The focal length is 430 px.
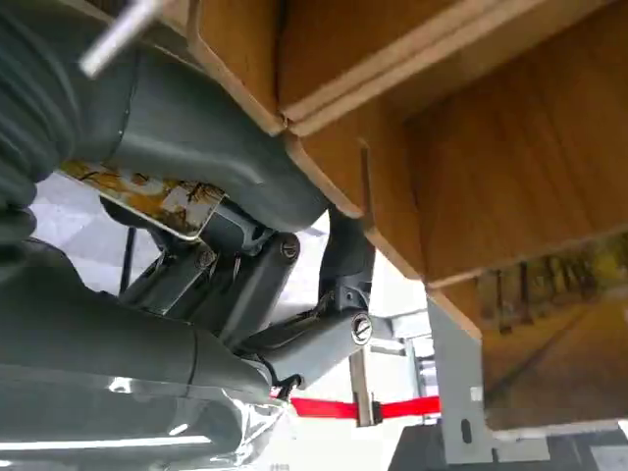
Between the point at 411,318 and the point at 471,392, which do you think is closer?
the point at 471,392

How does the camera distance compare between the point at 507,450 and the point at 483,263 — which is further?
the point at 507,450

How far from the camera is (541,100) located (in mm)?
97

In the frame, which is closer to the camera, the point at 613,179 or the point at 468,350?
the point at 613,179

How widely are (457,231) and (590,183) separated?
0.030m

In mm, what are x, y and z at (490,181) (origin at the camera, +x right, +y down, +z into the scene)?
(42, -13, 101)

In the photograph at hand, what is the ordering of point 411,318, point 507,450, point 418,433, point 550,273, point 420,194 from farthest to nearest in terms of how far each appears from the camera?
point 411,318 → point 418,433 → point 507,450 → point 420,194 → point 550,273

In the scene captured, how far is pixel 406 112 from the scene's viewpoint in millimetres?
122

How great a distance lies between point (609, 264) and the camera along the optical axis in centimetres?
7.8

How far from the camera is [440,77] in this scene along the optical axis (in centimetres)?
11.2

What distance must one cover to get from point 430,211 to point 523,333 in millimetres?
39

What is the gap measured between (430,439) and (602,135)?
1060 mm

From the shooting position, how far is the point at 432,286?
0.103 m

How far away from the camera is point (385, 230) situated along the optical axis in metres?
0.097

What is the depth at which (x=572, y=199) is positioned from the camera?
86 mm

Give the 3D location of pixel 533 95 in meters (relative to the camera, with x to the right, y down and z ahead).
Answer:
(0.052, -0.033, 0.099)

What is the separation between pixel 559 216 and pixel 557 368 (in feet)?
0.107

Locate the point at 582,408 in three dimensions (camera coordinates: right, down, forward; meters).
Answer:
(0.042, 0.027, 0.064)

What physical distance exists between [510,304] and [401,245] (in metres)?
0.027

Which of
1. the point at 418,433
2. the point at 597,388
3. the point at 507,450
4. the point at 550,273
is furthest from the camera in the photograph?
the point at 418,433

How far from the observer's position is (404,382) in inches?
130.15

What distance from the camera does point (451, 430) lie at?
0.889 metres

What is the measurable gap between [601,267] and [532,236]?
15mm
